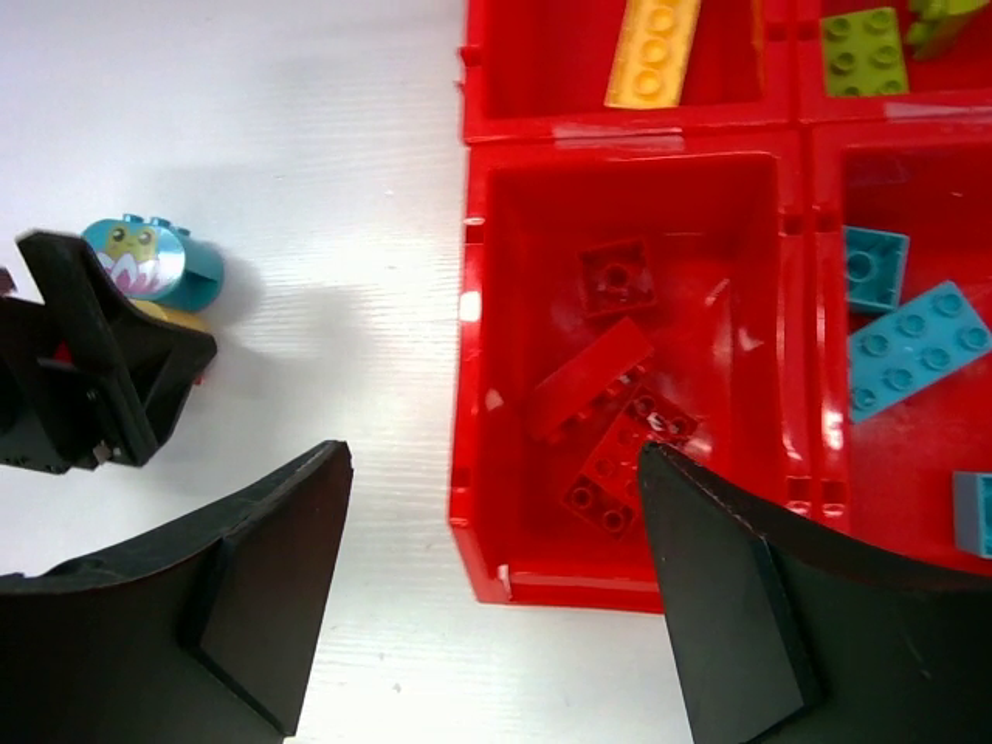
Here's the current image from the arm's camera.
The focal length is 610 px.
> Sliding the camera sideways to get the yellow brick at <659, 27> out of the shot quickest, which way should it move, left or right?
left
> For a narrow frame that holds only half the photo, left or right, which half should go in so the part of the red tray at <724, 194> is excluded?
left
